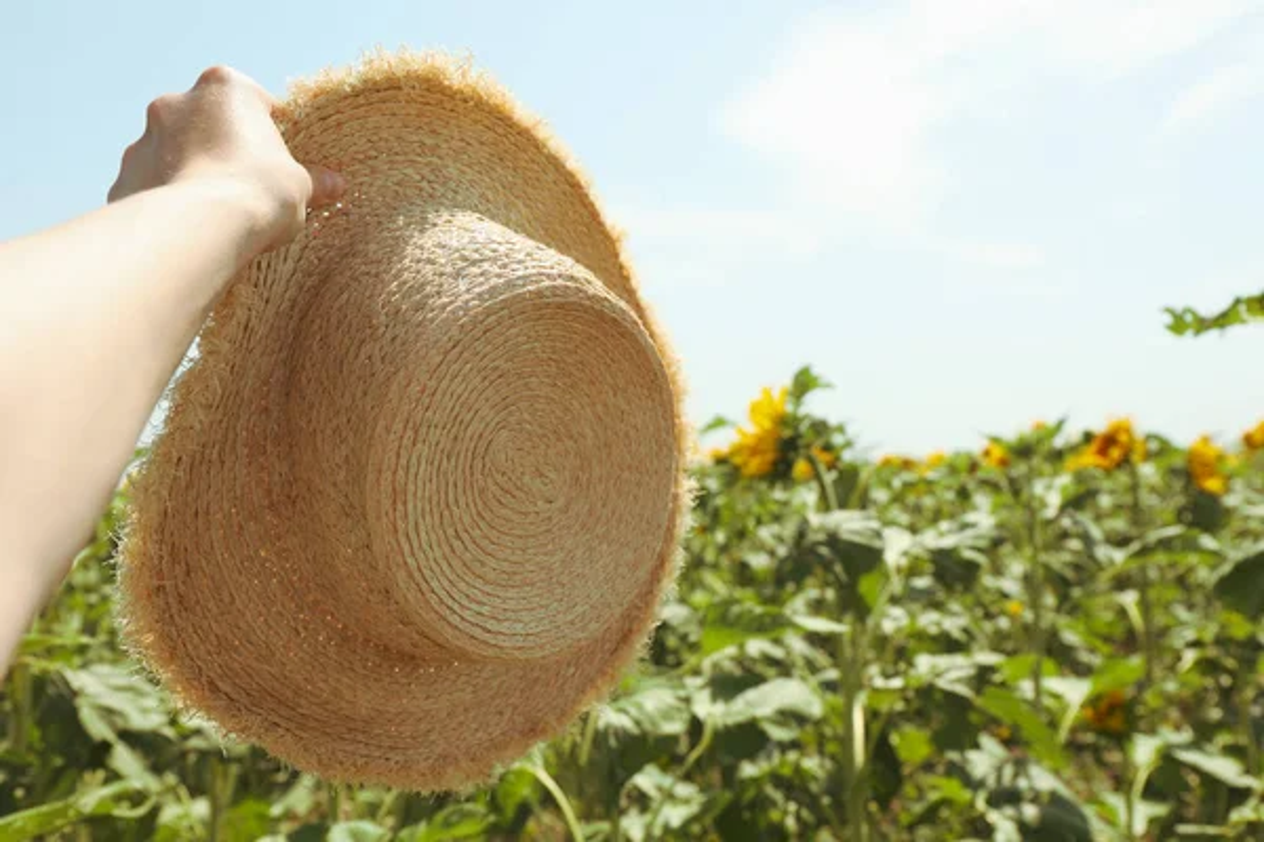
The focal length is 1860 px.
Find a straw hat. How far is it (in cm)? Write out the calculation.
Location: (411, 453)
Endpoints: (348, 775), (487, 81)
Span in the image = sqrt((487 - 348)^2 + (775 - 81)^2) = 708 px
Real span: about 36.0 cm
Depth = focal length * real span / span in the image = 1860 * 36.0 / 708 = 94.6 cm
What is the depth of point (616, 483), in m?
1.024
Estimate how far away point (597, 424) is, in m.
1.012
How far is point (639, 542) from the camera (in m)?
1.027
